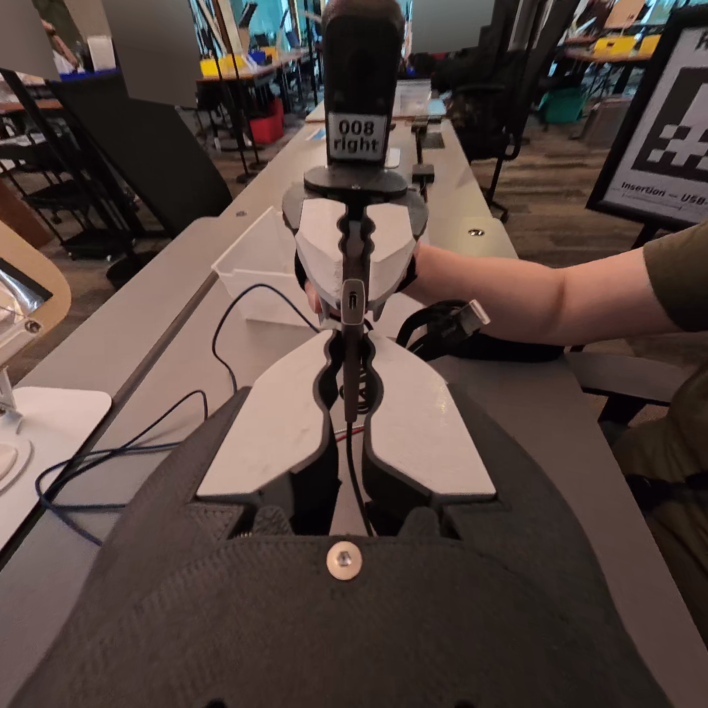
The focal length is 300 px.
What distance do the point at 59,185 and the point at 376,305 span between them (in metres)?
2.83

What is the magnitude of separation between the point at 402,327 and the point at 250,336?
34.8 centimetres

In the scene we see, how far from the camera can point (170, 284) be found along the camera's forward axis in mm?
571

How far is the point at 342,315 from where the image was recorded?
0.370 feet

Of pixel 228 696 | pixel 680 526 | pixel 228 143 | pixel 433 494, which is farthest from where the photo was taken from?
pixel 228 143

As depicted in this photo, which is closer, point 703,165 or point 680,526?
point 680,526

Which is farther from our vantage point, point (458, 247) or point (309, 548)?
point (458, 247)

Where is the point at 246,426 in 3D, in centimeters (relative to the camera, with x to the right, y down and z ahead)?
(-2.9, 1.9, 8.0)

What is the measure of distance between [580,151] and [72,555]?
4.57 meters

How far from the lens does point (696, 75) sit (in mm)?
479

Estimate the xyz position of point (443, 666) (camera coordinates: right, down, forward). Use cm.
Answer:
(1.2, 4.2, 4.0)

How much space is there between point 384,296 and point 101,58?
8.236 ft

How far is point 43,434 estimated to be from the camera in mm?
355

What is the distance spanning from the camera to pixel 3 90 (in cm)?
172.7

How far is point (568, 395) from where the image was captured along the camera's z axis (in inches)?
14.34

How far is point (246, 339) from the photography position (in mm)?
459

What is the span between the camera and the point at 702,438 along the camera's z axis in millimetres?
294
